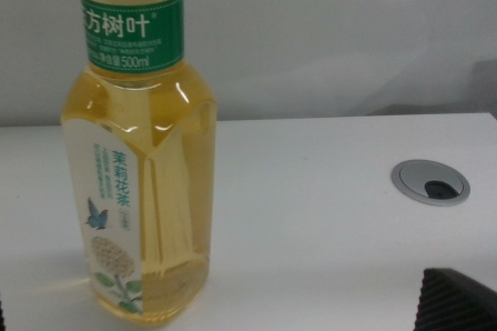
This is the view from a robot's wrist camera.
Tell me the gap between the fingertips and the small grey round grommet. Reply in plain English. Roughly 31.3 cm.
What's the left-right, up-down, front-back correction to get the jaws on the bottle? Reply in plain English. It's 2.6 cm left, 0.1 cm up and 9.3 cm forward.
